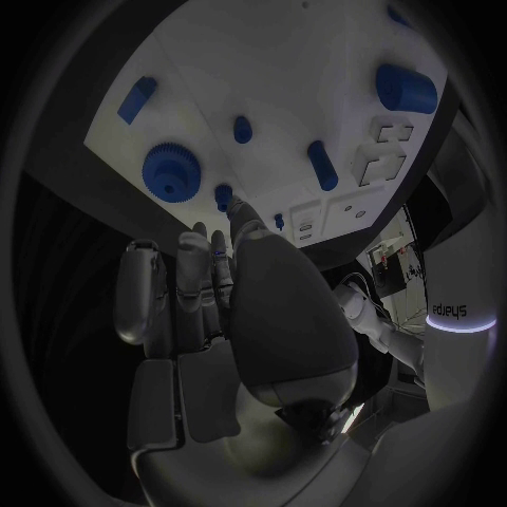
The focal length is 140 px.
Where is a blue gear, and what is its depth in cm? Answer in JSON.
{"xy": [168, 172], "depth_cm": 10.8}
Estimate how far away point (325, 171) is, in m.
0.099
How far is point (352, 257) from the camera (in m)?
0.549
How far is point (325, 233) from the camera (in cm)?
29.7
